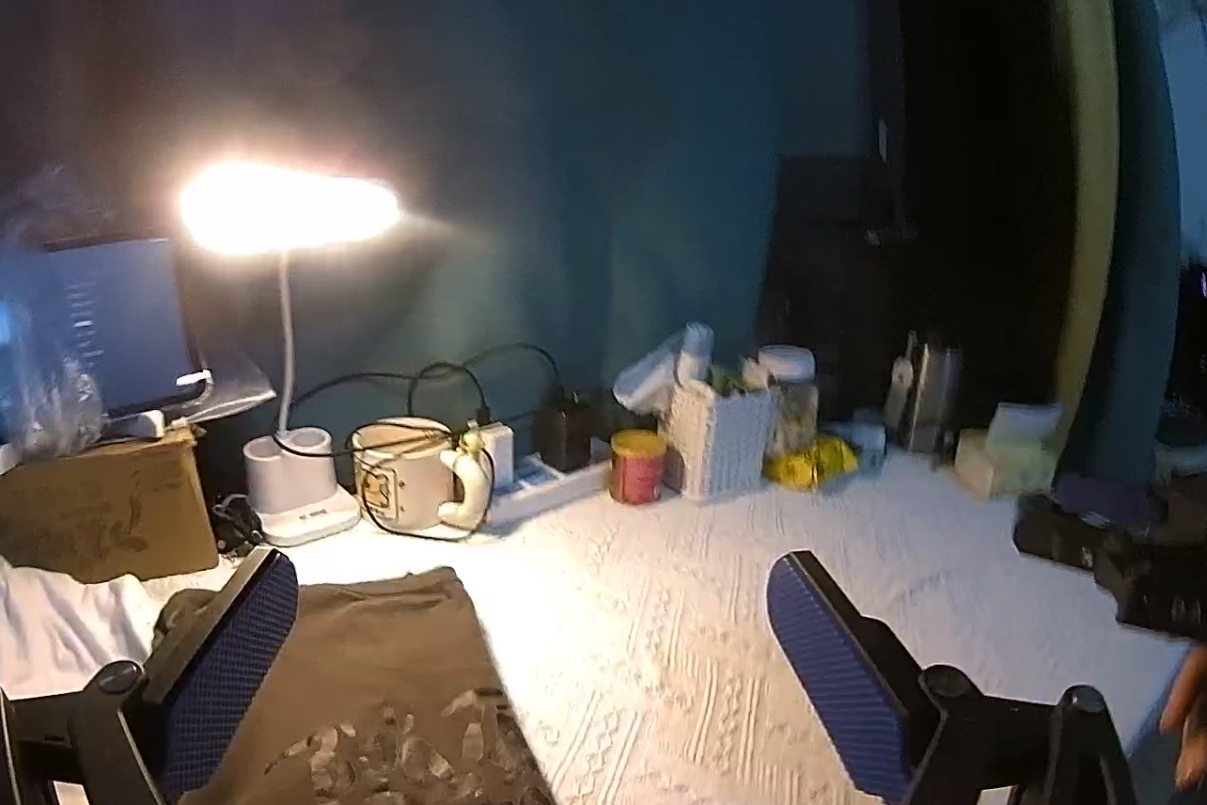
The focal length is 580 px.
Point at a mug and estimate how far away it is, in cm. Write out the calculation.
Pixel: (409, 461)
Endpoints: (355, 476), (486, 471)
Apparent span = sqrt((486 - 355)^2 + (476 - 471)^2) = 131 px
Physical span ≈ 12.0 cm
Distance from the camera = focal length * physical span / apparent span = 580 * 12.0 / 131 = 53.1 cm
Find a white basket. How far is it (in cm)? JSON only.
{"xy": [717, 435], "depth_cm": 55.0}
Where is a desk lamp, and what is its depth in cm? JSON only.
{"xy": [237, 206], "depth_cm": 34.3}
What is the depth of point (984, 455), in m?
0.525
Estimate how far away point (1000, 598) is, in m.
0.363
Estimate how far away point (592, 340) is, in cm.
57.8
